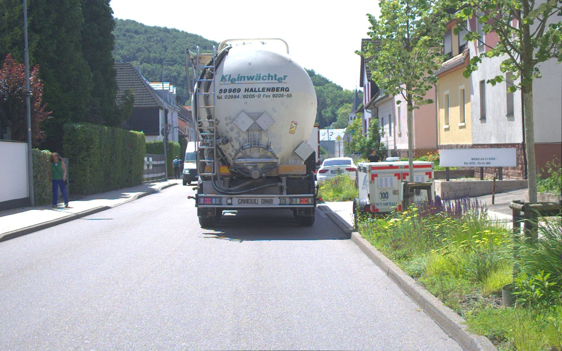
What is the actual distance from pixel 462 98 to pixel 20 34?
1902cm

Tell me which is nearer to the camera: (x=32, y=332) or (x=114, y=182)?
(x=32, y=332)

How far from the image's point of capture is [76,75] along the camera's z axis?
41.8 metres

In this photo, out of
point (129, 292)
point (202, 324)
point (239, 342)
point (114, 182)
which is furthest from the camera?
point (114, 182)

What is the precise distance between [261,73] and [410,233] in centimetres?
510

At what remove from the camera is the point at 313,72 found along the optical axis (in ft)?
64.0

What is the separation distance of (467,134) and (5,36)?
19568 mm

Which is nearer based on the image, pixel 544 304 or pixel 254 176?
pixel 544 304

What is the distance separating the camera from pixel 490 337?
784 centimetres

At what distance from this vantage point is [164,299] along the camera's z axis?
10934mm

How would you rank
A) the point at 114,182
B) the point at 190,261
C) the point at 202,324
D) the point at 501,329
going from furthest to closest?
the point at 114,182, the point at 190,261, the point at 202,324, the point at 501,329

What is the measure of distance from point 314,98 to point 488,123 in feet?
67.9

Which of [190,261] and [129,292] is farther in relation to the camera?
[190,261]

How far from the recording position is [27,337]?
853cm

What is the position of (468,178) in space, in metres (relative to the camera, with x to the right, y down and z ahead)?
(7.41, 0.26, 39.18)

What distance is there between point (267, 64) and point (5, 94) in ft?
42.3

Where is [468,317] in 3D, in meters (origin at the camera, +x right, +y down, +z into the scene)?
(1.69, 1.29, 8.95)

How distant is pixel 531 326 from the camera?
7499 millimetres

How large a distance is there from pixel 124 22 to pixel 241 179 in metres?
29.7

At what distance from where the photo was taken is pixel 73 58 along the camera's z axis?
4153 centimetres

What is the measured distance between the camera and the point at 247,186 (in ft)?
63.6

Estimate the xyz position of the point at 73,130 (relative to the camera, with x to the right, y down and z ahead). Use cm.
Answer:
(-787, -160, 3846)

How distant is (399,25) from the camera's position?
56.0 feet
